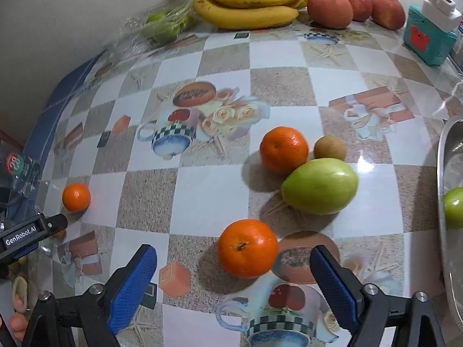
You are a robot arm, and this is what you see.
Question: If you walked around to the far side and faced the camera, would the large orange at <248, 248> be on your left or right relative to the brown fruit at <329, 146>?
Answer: Right.

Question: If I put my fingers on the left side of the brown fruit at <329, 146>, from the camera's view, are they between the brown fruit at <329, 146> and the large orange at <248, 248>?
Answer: Yes.

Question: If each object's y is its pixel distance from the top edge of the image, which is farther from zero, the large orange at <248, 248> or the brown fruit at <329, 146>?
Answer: The large orange.

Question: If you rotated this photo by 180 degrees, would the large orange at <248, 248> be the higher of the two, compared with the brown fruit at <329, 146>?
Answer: Yes.

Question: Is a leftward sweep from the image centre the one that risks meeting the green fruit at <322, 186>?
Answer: No.

